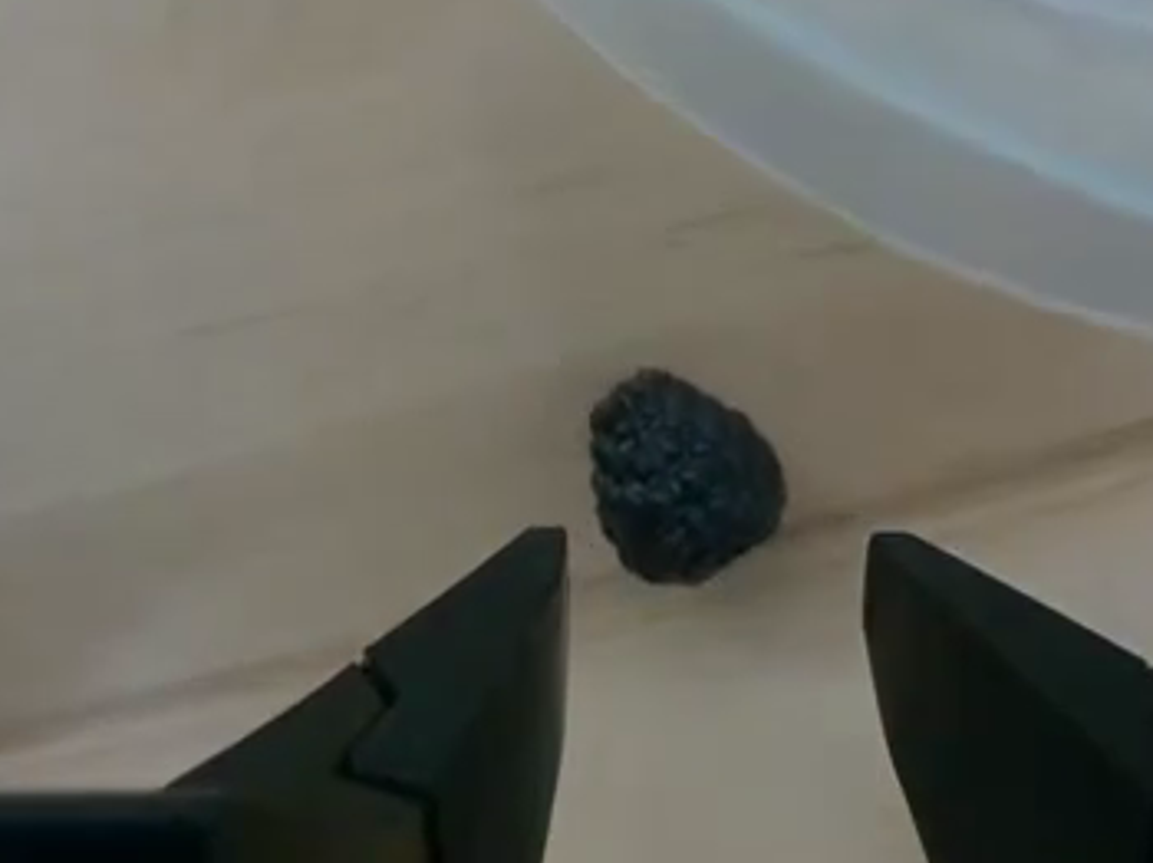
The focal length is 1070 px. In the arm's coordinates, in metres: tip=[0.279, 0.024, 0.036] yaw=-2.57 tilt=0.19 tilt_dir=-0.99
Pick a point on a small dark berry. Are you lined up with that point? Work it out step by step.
Small dark berry: pixel (683, 472)
Going straight down, the gripper lands at: (701, 500)
Offset right in the picture ≈ -0.003 m
Offset up in the picture ≈ 0.003 m
Picture right, in the arm's axes = (cos(yaw), sin(yaw)) = (cos(-2.57), sin(-2.57)) = (-0.841, -0.541)
Picture up, in the arm's axes = (-sin(yaw), cos(yaw)) = (0.541, -0.841)
Move = offset right × picture right + offset up × picture up = -0.003 × (-0.841, -0.541) + 0.003 × (0.541, -0.841) = (0.004, -0.001) m
Goal = tip + move = (0.279, 0.024) + (0.004, -0.001) = (0.283, 0.023) m
Distance to move = √(0.004² + (-0.001)²) = 0.004 m
Lined up (within 0.02 m)? 0.004 < 0.02, so yes
